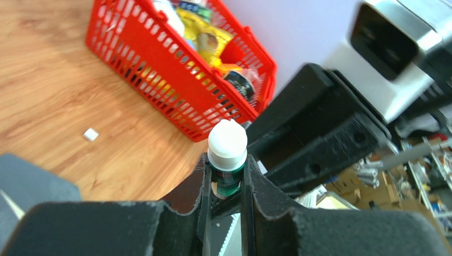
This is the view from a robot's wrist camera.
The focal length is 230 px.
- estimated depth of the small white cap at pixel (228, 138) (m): 0.10
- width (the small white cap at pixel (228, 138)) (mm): 17
